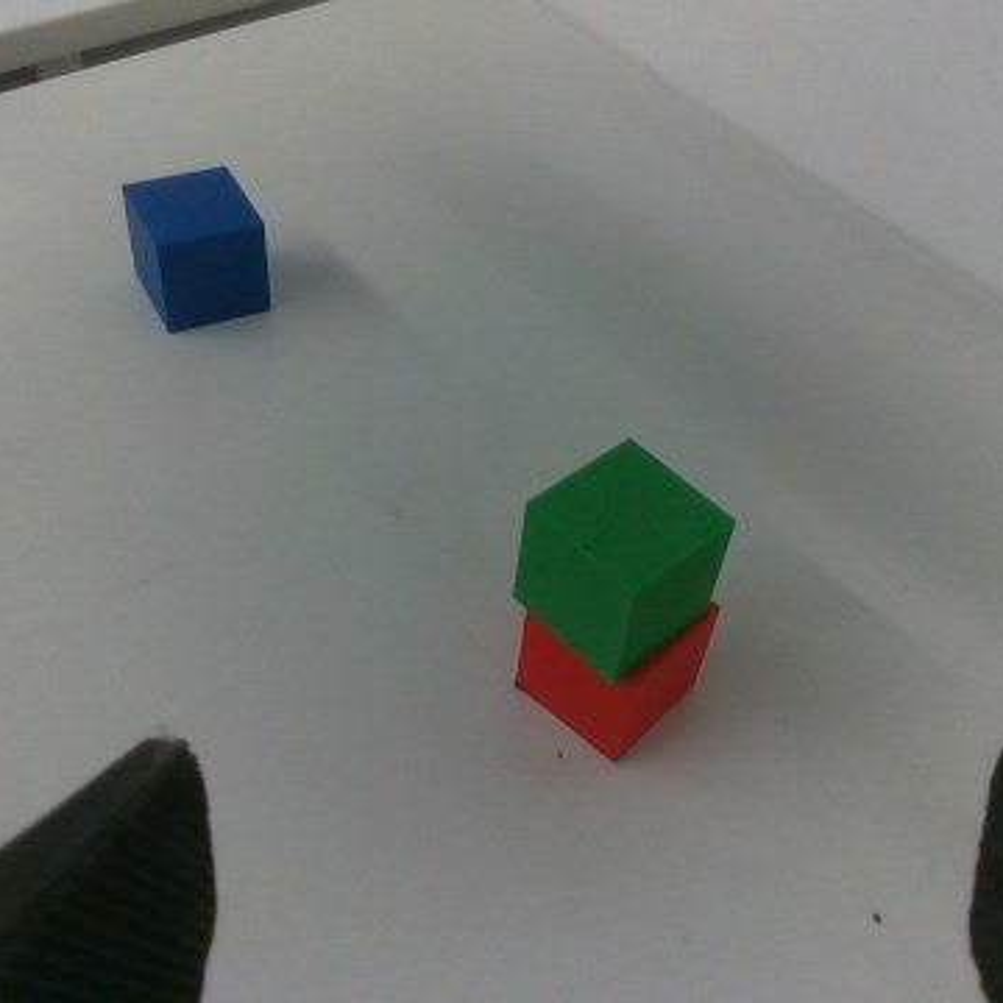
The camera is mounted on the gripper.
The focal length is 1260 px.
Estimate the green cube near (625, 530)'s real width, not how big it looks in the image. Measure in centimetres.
6.6 centimetres
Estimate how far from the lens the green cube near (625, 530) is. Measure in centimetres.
39.7 centimetres
